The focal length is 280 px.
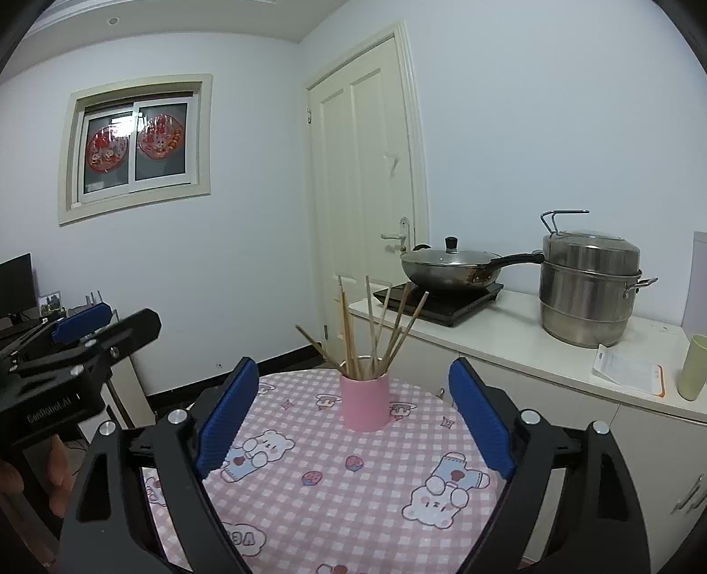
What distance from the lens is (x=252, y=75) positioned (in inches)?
55.92

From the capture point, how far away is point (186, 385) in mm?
1506

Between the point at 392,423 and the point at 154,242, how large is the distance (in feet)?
5.192

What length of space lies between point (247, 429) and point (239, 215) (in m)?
1.473

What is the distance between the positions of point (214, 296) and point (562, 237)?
5.711ft

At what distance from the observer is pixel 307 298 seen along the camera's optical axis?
1.999 meters

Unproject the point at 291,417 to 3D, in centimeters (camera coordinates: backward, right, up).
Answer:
(-45.9, -11.3, -24.0)

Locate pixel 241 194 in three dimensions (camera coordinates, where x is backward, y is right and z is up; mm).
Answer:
(-1582, -706, 588)

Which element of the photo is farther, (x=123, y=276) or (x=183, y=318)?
(x=183, y=318)

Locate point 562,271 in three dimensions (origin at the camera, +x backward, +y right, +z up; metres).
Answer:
(-0.480, 0.459, 0.034)

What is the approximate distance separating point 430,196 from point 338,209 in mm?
672

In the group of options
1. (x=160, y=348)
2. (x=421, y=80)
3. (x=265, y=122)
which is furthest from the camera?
(x=265, y=122)

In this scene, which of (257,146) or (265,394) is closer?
(265,394)

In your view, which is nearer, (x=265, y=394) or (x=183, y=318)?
(x=265, y=394)

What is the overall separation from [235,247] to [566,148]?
1.763 metres

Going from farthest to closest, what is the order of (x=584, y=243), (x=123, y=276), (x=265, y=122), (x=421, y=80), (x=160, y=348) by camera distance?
1. (x=265, y=122)
2. (x=160, y=348)
3. (x=123, y=276)
4. (x=421, y=80)
5. (x=584, y=243)

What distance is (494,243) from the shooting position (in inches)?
36.08

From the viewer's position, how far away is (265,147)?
161.2cm

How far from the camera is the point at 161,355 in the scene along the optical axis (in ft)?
4.567

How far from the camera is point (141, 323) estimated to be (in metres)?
0.114

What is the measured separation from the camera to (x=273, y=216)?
1.742 meters

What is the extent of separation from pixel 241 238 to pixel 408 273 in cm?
122.8

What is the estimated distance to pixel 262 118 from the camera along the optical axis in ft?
5.087
